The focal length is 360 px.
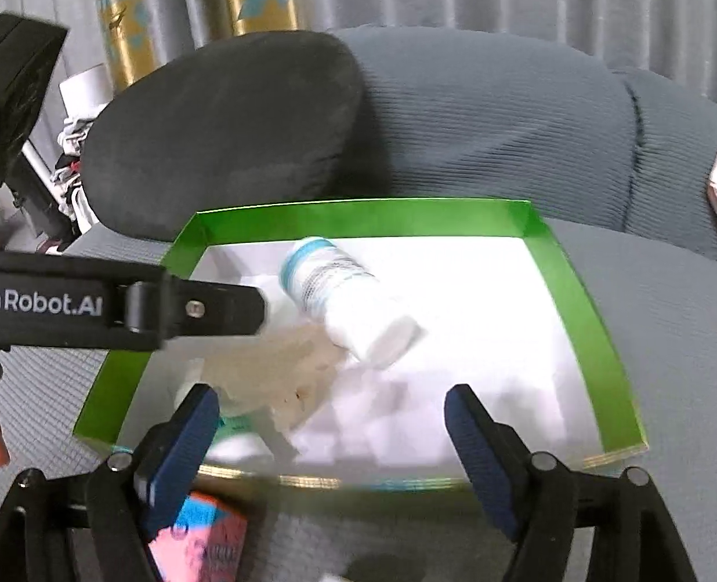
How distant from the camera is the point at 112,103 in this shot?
35.6cm

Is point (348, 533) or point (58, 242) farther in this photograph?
point (58, 242)

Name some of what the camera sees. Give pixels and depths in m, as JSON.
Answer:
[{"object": "box", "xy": [595, 323], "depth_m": 0.162}, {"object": "pink packet", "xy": [201, 555], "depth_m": 0.108}]

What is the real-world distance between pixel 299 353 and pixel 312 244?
3.18 inches

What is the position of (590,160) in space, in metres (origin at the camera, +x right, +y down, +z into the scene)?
(0.296, -0.164, 0.359)

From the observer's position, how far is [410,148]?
412 mm

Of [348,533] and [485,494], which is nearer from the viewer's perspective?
[485,494]

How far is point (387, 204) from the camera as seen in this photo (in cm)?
25.8

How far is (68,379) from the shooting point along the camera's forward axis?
8.90 inches

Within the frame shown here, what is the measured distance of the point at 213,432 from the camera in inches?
3.92

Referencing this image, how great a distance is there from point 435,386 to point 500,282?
0.09 m

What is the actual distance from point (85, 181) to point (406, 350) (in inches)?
17.53

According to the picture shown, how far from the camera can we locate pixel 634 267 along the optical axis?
0.30m

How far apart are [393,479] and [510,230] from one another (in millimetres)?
203

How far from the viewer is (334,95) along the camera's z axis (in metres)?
0.28

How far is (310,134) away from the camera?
27.3 cm

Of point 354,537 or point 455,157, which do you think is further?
point 455,157

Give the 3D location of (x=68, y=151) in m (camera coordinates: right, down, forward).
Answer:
(-0.552, -0.276, 0.476)
